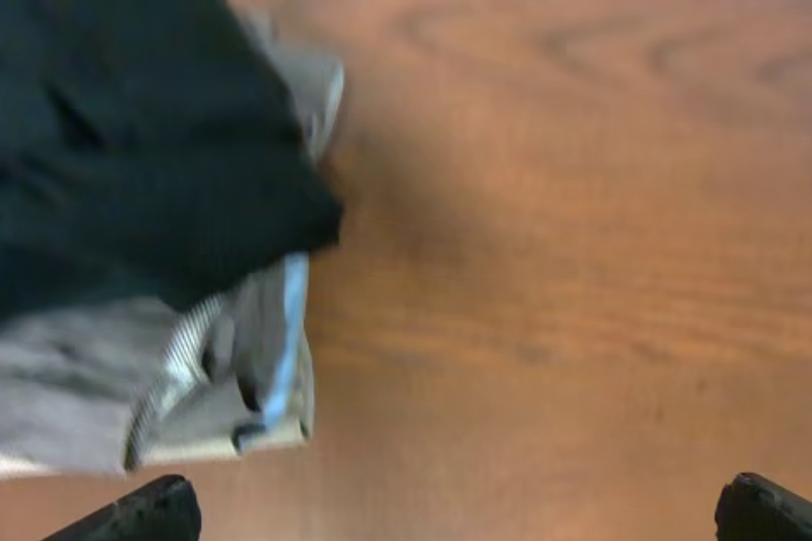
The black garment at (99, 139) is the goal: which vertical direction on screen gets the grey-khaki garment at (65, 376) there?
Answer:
Up.
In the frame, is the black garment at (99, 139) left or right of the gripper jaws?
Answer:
Left.
